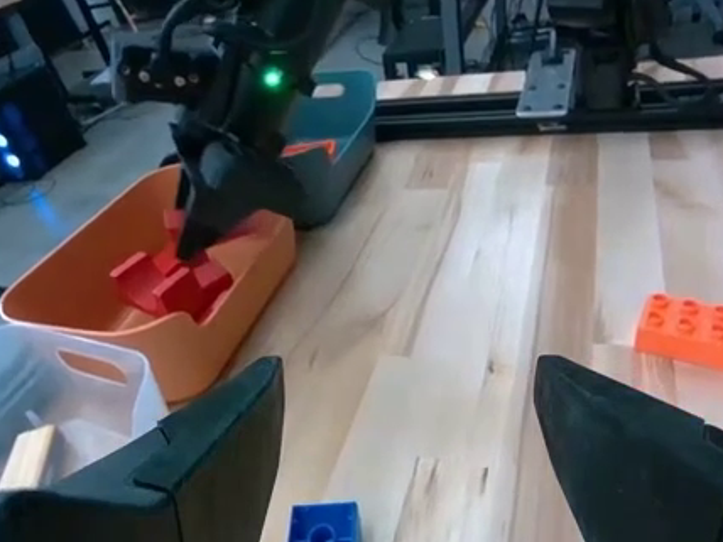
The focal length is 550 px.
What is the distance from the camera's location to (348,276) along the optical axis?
0.442 m

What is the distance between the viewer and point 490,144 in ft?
1.865

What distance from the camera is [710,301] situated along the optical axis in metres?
0.345

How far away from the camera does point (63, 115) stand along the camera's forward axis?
3.439 m

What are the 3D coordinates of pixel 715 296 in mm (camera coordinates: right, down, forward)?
(226, 16, 348)

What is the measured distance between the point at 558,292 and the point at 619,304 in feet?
0.129

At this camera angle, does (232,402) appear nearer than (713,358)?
Yes

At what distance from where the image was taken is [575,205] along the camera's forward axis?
0.455 metres

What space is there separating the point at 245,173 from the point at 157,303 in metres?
0.128

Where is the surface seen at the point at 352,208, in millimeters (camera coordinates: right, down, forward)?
(-9, -59, 522)

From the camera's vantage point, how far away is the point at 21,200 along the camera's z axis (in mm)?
2971

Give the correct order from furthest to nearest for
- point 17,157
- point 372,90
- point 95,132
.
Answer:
1. point 95,132
2. point 17,157
3. point 372,90

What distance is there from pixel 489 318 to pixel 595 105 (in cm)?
29.5

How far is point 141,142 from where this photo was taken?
3.335 metres

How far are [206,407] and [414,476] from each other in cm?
23.4

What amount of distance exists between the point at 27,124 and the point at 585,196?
3529mm

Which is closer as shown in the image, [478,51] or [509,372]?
[509,372]

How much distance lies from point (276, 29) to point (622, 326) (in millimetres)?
278

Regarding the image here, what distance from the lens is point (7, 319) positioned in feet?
1.126

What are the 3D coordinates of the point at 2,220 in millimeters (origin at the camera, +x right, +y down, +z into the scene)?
(-1862, -262, 2812)

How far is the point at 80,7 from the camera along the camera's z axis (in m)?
4.484

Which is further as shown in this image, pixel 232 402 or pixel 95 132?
pixel 95 132

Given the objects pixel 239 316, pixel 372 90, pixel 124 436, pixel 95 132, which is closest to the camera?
pixel 124 436
